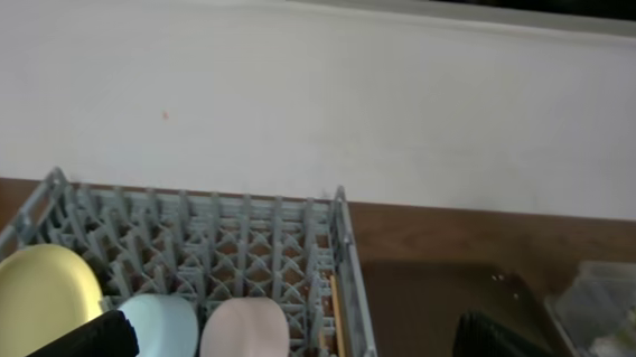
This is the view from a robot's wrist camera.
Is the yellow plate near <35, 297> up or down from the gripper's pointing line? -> Down
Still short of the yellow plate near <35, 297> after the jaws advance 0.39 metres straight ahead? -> Nope
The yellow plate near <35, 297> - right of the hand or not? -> Nope
